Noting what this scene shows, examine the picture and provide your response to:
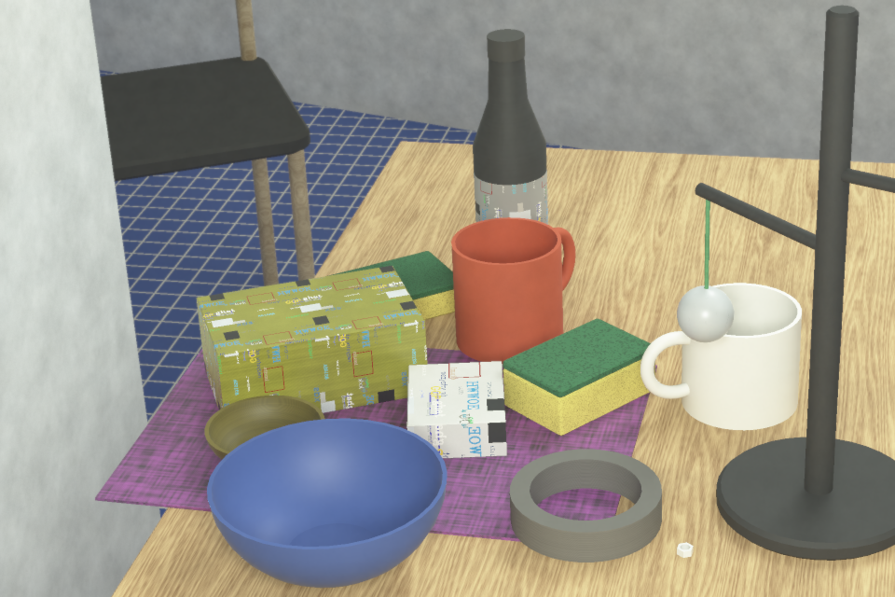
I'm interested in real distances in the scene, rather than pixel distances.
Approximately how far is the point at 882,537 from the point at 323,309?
458 millimetres

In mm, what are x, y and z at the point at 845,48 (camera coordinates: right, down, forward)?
(240, -150, 1144)

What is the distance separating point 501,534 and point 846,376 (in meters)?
0.336

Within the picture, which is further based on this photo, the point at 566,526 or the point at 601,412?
the point at 601,412

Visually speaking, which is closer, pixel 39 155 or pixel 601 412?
pixel 601 412

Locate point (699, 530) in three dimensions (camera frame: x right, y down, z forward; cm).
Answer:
(17.1, 15.7, 128.4)

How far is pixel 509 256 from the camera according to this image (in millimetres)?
1545

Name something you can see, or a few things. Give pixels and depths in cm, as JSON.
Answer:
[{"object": "sponge", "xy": [575, 376], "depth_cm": 139.5}, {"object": "ball", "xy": [705, 313], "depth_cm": 130.9}]

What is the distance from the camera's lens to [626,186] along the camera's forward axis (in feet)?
5.896

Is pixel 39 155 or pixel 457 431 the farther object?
pixel 39 155

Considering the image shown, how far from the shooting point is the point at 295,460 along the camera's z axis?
1316 mm

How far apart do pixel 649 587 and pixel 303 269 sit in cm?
197.3

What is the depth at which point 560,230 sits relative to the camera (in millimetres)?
1535

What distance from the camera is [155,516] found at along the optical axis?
7.259ft

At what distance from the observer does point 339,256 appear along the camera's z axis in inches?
66.54

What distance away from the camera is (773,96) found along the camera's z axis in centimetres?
385.0

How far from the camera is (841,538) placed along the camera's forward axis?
124.3cm

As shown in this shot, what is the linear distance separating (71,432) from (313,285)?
1.880 feet
